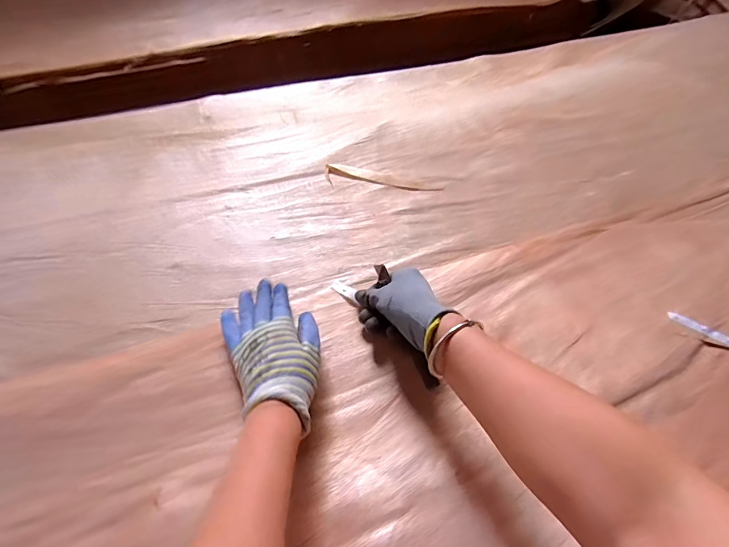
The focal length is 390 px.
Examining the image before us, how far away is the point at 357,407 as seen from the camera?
42.1 cm

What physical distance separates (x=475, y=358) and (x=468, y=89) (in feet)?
2.138

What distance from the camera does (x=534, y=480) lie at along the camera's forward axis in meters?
0.271

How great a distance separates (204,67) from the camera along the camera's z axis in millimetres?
1412

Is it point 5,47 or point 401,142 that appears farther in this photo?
point 5,47

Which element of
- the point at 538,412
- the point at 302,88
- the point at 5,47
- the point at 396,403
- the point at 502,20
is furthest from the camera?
the point at 502,20

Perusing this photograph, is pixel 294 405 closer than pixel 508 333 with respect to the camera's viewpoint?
Yes

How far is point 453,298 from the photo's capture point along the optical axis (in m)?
0.506

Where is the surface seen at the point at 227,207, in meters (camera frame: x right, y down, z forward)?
(-0.198, -0.096, 0.566)

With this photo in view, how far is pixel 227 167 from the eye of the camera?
0.620 metres

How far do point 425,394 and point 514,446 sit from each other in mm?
152

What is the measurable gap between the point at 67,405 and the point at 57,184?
36.6cm

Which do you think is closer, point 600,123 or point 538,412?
point 538,412

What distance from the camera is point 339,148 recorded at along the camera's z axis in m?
0.657

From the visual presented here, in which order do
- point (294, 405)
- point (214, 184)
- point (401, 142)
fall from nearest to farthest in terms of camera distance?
point (294, 405) → point (214, 184) → point (401, 142)

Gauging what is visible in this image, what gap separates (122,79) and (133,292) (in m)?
1.248

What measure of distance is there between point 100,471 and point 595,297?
59.8cm

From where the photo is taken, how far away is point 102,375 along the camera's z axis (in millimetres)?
429

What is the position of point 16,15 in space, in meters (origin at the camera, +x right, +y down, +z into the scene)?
(-1.072, -0.796, 1.206)

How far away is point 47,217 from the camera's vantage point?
1.817 ft

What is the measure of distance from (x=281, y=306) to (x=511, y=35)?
5.962 ft

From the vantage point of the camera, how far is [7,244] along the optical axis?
1.710ft

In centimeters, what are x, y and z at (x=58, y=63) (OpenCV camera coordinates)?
(-99.1, -68.0, 126.7)
